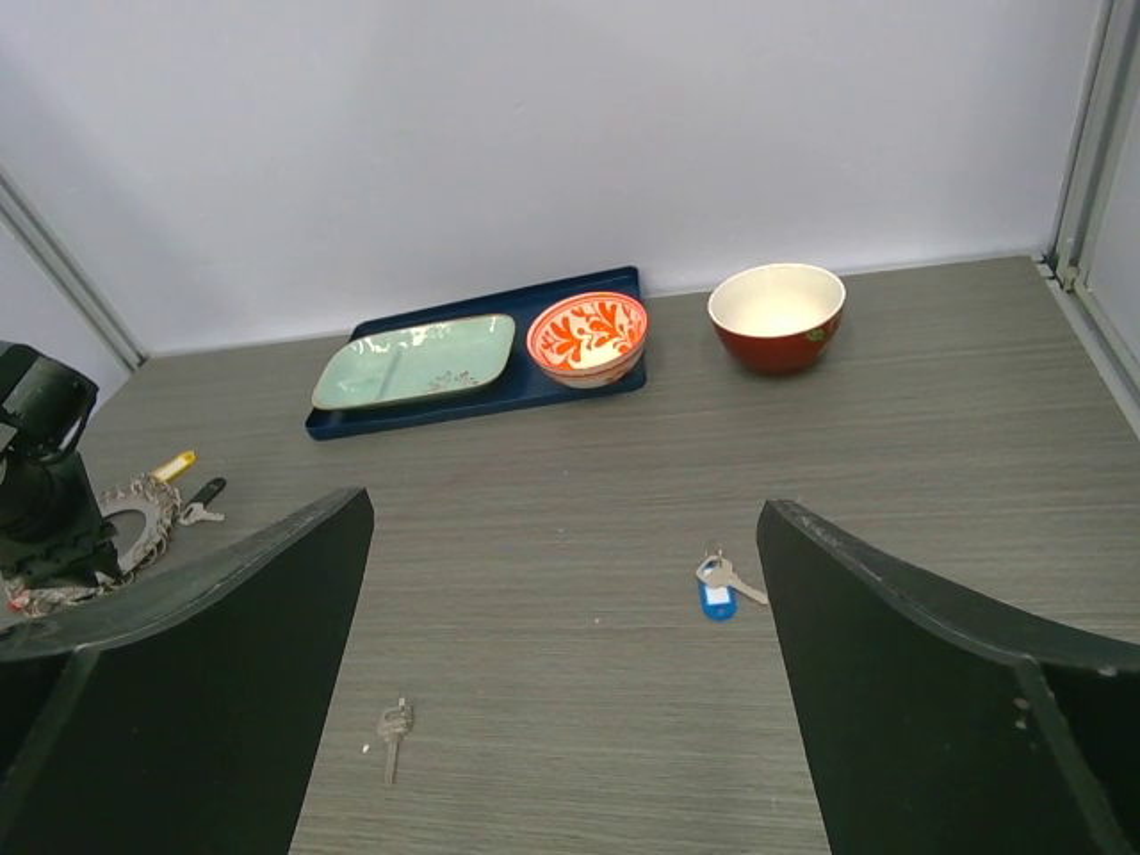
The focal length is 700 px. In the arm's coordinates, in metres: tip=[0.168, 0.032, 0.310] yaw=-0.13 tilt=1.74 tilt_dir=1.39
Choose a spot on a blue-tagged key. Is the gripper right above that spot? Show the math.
Blue-tagged key: pixel (716, 594)
Where the gripper would land: below the image
Offset right in the image ~ 0.024 m
Offset up in the image ~ 0.185 m
Image right, in the arm's axes = (cos(yaw), sin(yaw)) = (cos(-0.13), sin(-0.13)) = (0.992, -0.130)
Image up, in the arm's axes = (-sin(yaw), cos(yaw)) = (0.130, 0.992)
Move = offset right * image right + offset up * image up = 0.024 * (0.992, -0.130) + 0.185 * (0.130, 0.992) = (0.048, 0.180) m
Goal = tip + move = (0.168, 0.032) + (0.048, 0.180) = (0.216, 0.212) m
Distance to move = sqrt(0.048**2 + 0.180**2) = 0.186 m
Lined up (within 0.02 m)? 0.186 >= 0.02, so no
